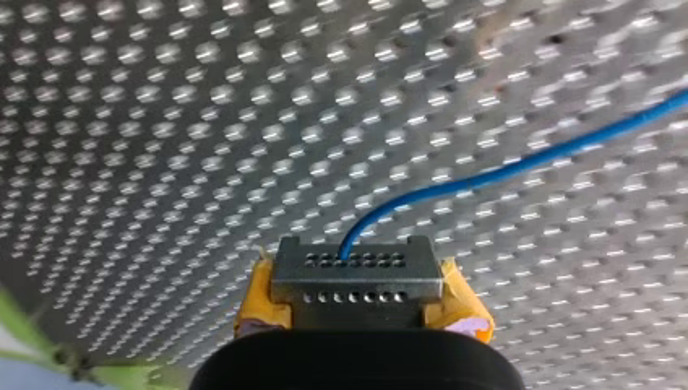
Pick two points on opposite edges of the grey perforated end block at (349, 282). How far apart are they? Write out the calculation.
Physical size ≈ 4.5 cm
Opposite edges: (271, 282), (442, 282)
Size in pixels = 442 - 271 = 171 px
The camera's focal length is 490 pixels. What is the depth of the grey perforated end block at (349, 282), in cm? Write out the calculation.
Distance = focal length × physical size / size in pixels = 490 × 4.5 / 171 = 12.9 cm
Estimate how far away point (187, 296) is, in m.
0.349
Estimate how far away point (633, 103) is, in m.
0.186
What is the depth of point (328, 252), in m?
0.138
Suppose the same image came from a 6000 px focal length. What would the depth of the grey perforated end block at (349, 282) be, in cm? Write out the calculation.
Distance = focal length × physical size / size in pixels = 6000 × 4.5 / 171 = 157.9 cm
